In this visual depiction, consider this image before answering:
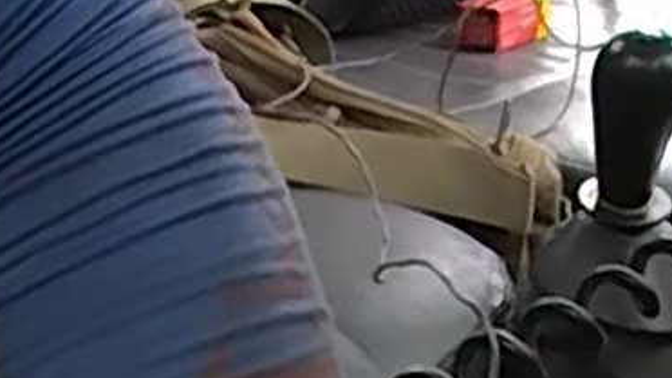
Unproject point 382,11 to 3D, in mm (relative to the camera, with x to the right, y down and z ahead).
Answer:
(41, -159, 1077)

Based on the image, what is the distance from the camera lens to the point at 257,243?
10.60 inches

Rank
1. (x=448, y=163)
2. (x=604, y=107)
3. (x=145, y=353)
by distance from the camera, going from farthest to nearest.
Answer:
(x=448, y=163) → (x=604, y=107) → (x=145, y=353)

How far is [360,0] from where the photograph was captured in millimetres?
1095

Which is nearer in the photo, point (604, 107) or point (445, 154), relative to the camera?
point (604, 107)

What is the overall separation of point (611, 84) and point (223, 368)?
1.071ft

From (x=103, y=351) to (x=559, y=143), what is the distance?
560 millimetres

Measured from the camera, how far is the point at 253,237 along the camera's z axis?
10.63 inches

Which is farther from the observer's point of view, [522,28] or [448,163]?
[522,28]

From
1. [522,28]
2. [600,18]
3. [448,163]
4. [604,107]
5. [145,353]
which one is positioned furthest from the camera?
[600,18]

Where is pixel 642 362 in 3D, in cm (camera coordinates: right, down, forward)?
(14.0, 8.0, 54.8)

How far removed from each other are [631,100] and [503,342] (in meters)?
0.19

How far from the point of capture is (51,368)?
258 millimetres

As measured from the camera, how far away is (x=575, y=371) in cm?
56.3

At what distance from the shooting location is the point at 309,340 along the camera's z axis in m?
0.26

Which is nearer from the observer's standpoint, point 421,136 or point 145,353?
point 145,353

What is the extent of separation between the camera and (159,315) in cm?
25.6

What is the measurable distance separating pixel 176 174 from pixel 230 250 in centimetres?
2.1

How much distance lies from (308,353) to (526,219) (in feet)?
1.36

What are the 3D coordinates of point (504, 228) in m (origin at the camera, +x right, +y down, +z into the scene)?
(0.093, 0.022, 0.662)

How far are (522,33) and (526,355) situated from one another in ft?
2.29

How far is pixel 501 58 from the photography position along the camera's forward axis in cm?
104.5

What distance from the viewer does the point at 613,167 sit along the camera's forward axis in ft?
1.78
